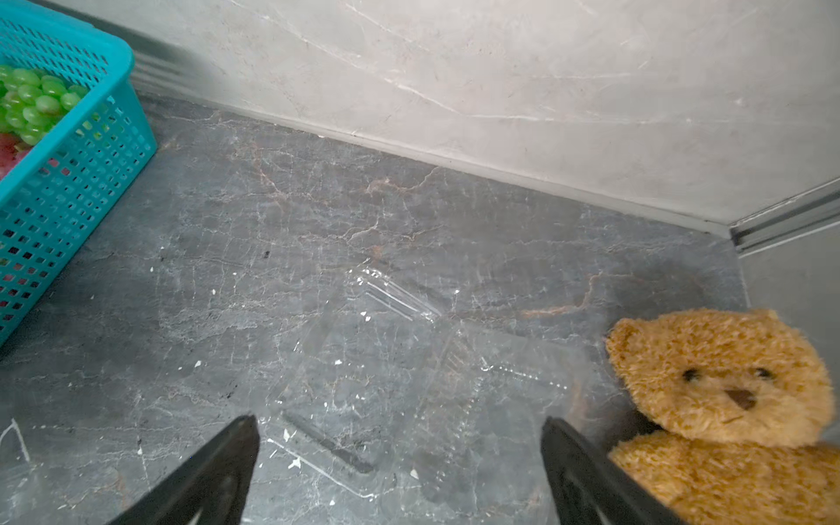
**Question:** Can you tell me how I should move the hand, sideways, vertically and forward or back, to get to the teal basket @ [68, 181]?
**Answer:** Left by 31.7 cm / up by 2.9 cm / forward by 21.3 cm

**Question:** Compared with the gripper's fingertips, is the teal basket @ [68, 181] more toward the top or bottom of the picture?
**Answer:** Top

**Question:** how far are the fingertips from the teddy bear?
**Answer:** About 31.5 cm

